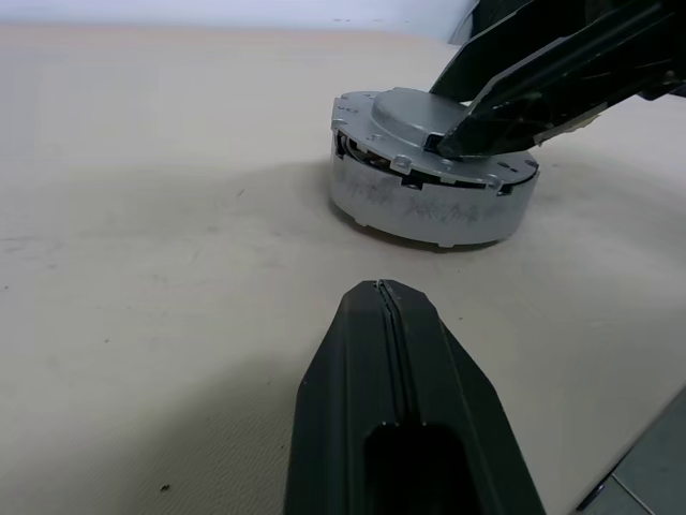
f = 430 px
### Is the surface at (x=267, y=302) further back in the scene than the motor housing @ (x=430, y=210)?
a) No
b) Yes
a

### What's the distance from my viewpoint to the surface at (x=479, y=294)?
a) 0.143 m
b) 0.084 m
a

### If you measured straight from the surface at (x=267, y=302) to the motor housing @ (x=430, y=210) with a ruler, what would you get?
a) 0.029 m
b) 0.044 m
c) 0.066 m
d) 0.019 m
c

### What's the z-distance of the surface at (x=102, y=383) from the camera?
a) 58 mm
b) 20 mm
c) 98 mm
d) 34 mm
c

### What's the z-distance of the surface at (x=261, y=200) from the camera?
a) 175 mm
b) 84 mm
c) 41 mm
a

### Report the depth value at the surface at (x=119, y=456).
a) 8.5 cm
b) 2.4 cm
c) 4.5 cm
a

